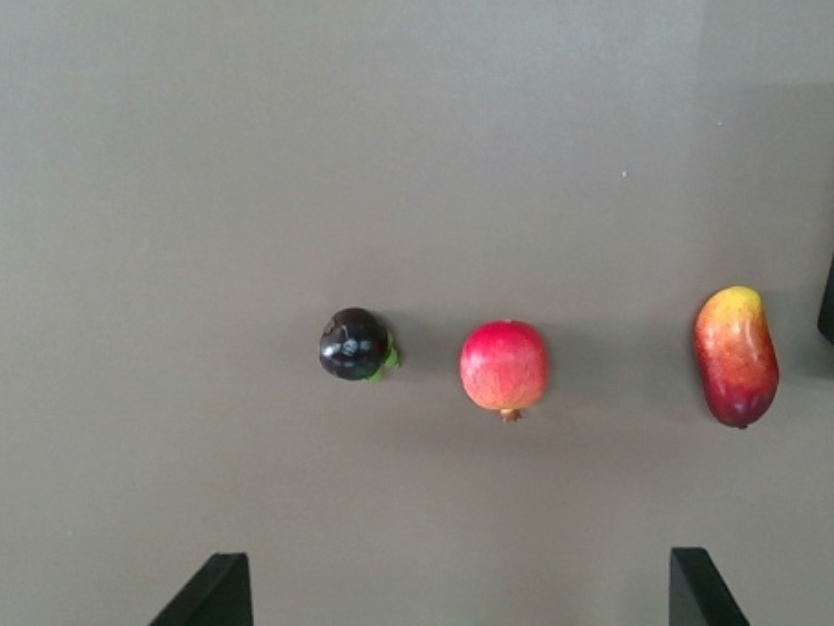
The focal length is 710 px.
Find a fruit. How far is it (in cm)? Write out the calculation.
Location: (733, 344)
Endpoints: (720, 292), (751, 423)
Apparent size = √((751 − 720)² + (423 − 292)²) = 135 px
True size ≈ 11.2 cm
Depth = focal length × true size / apparent size = 710 × 11.2 / 135 = 58.9 cm
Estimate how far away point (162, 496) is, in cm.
69.5
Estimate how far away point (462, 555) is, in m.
0.691
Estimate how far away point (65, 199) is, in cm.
63.8
